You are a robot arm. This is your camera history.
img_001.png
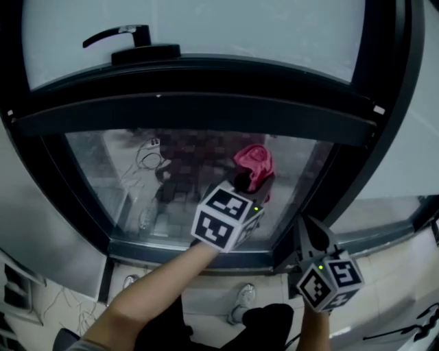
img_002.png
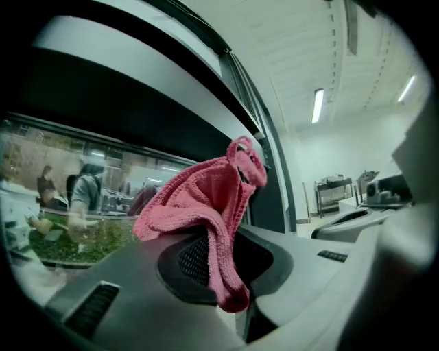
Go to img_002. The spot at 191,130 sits 9.6 cm from the camera.
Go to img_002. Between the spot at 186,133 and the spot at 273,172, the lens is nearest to the spot at 186,133.
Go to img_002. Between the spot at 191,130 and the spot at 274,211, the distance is 27.3 cm.
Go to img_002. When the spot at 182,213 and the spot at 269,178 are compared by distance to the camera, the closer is the spot at 182,213.
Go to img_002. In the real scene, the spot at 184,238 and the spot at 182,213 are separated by 1.9 cm, point to point.
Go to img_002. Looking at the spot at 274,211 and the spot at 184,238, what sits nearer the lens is the spot at 184,238.
